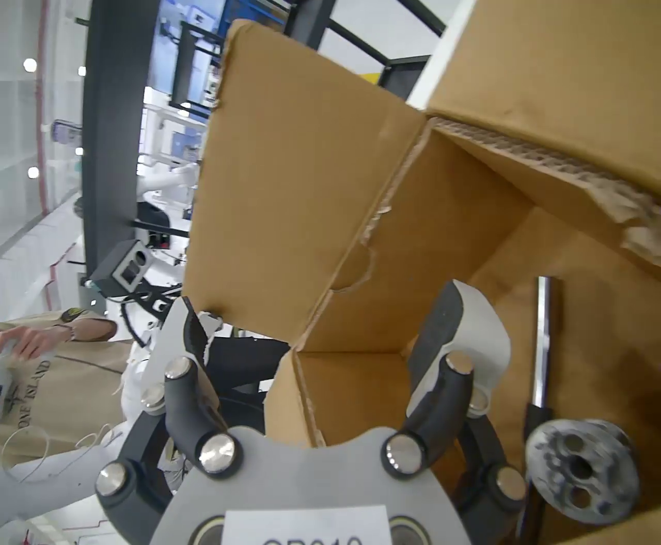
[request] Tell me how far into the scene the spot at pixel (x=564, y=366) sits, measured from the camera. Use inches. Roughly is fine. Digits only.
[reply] 7
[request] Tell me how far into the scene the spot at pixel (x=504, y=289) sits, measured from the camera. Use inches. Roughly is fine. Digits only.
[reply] 9
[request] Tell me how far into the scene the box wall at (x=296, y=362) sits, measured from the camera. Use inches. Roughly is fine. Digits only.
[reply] 10
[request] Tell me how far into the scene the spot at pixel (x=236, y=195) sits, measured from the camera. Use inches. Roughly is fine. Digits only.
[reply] 7
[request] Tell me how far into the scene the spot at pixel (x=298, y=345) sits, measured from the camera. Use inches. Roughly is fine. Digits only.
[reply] 10
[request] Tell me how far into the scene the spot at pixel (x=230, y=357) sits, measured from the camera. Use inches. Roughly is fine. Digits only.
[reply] 31
